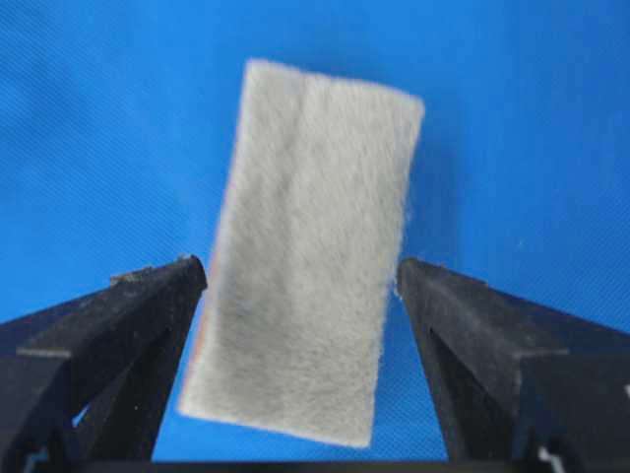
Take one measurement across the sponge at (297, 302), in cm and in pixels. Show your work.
Physical size ≈ 10.8 cm
Opposite edges: (273, 430), (340, 78)
Size in the image = sqrt((340 - 273)^2 + (430 - 78)^2) = 358 px
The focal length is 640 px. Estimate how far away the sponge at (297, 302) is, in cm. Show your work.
Distance = focal length * physical size / size in the image = 640 * 10.8 / 358 = 19.3 cm
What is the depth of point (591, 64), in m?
0.232
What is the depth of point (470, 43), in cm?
23.1
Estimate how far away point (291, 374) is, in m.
0.187
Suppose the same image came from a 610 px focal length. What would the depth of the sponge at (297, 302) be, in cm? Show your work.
Distance = focal length * physical size / size in the image = 610 * 10.8 / 358 = 18.4 cm
